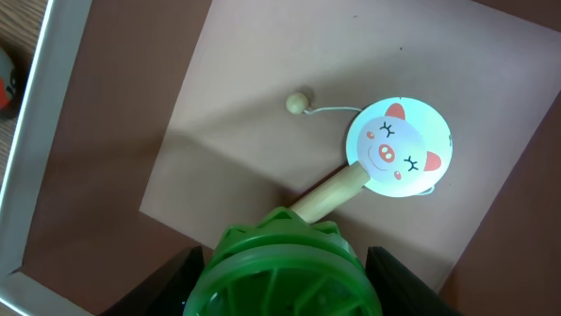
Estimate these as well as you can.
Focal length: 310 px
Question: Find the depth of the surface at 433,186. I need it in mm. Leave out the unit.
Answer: 160

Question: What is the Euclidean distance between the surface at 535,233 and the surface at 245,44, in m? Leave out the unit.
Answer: 0.164

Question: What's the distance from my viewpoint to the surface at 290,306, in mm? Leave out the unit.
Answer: 76

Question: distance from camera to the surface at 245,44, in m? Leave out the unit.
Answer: 0.173

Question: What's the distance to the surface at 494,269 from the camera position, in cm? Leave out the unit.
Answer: 13.9

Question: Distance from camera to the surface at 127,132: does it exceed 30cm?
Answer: No.

